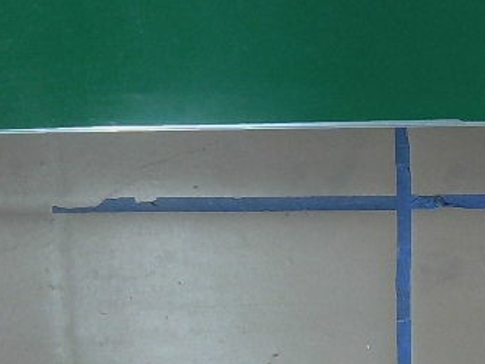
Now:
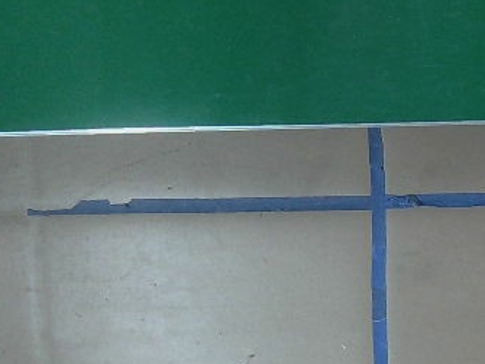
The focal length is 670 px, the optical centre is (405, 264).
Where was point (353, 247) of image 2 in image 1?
[378, 247]
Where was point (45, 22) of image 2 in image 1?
[79, 20]
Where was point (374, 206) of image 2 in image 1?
[399, 206]
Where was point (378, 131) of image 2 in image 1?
[404, 131]
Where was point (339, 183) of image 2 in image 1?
[365, 183]
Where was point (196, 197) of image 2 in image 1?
[221, 197]
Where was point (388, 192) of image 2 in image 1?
[414, 192]
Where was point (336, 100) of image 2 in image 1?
[368, 100]
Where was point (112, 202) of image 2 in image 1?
[137, 200]
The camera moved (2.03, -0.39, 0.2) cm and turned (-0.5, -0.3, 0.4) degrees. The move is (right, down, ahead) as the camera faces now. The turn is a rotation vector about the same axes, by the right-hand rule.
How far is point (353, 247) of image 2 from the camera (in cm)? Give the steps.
In image 1: (378, 247)
Lens distortion: small
With the camera's turn undone = (378, 247) rotated by (0.5, 0.3, -0.4) degrees = (381, 241)
Parallax in x = 381 - 353 = 28 px
Pixels from centre = 381 - 405 = -24 px
Depth = (focal length × move right - pixels from centre × move ahead) / parallax = (670 × 2.03 - (-24) × 0.2) / 28 = (1360.1 - (-4.8)) / 28 = 1364.9 / 28 = 48.7 cm
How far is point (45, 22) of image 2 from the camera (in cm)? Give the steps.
In image 1: (79, 20)
Lens distortion: small
With the camera's turn undone = (79, 20) rotated by (0.5, 0.3, -0.4) degrees = (81, 16)
Parallax in x = 81 - 45 = 36 px
Pixels from centre = 81 - 405 = -324 px
Depth = (focal length × move right - pixels from centre × move ahead) / parallax = (670 × 2.03 - (-324) × 0.2) / 36 = (1360.1 - (-64.8)) / 36 = 1424.9 / 36 = 39.6 cm
